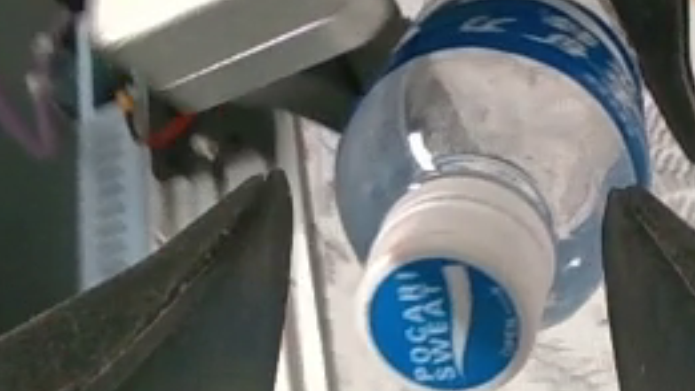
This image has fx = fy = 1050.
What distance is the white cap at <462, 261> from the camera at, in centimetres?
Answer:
It's 16 cm away.
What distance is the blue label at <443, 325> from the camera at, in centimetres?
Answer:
It's 17 cm away.
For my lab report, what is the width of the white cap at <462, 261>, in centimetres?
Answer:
roughly 3 cm
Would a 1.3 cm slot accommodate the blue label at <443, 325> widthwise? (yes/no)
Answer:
No.
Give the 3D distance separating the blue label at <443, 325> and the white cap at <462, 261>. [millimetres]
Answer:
Somewhere around 12 mm.
